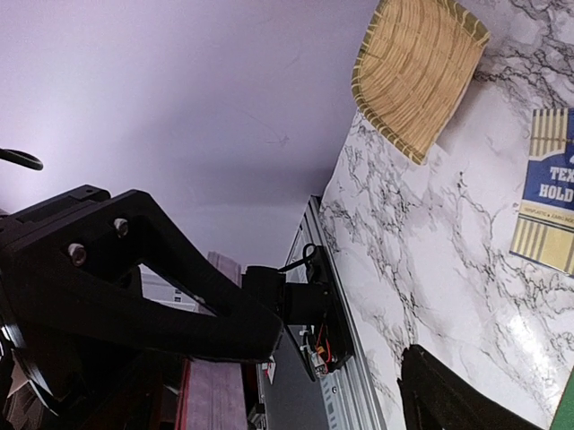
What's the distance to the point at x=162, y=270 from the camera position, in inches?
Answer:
4.0 in
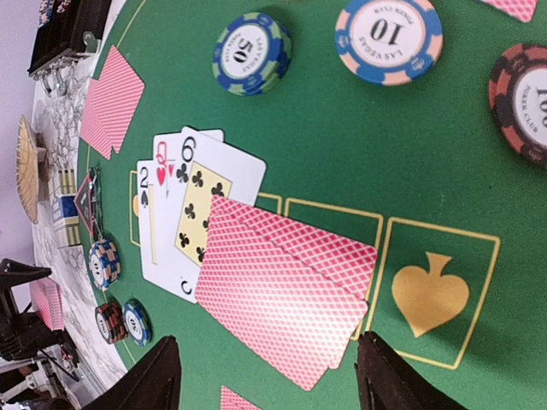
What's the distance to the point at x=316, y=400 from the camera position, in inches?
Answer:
5.0 in
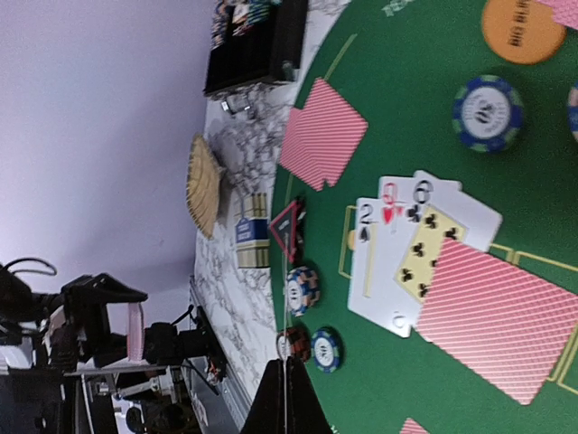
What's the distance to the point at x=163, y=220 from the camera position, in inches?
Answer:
28.8 in
